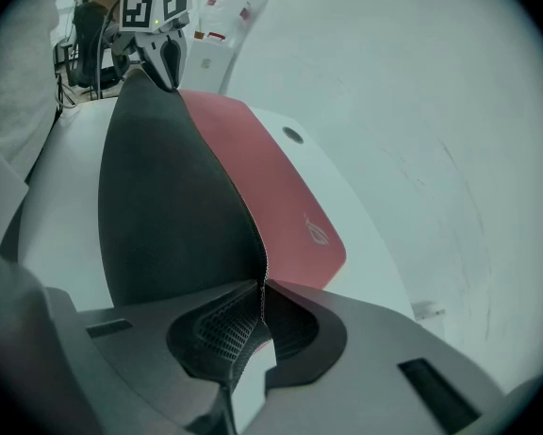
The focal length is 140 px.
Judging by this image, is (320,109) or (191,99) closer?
(191,99)

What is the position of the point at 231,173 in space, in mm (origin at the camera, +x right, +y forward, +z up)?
(-51, 172, 57)

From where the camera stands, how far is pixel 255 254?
5.08 inches

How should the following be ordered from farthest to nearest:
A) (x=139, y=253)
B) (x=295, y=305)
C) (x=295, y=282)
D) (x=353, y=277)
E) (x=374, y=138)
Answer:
(x=374, y=138)
(x=353, y=277)
(x=295, y=282)
(x=139, y=253)
(x=295, y=305)

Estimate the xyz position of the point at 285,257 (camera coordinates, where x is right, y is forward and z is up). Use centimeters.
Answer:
(1.5, 15.6, -4.4)

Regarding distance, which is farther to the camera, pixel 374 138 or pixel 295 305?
pixel 374 138

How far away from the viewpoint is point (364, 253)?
0.259 metres

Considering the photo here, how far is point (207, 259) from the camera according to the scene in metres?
0.113

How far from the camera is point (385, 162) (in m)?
0.382

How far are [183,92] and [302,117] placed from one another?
0.471 m

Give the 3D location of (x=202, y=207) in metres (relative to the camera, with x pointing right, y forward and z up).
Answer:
(-0.064, 0.124, 0.009)

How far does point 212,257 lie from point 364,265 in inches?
10.50

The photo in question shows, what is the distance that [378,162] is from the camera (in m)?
0.396

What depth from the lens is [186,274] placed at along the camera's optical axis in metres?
0.104

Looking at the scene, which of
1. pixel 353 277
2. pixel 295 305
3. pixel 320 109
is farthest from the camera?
pixel 320 109

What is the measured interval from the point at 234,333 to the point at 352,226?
28.1 centimetres

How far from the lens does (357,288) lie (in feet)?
0.673

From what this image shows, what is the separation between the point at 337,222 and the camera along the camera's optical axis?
0.254 m

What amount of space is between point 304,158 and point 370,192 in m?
0.311

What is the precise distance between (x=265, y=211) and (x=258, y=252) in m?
0.056

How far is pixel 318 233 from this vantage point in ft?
0.660

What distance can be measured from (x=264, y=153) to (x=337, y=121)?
1.328ft

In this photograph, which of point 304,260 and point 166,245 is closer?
point 166,245
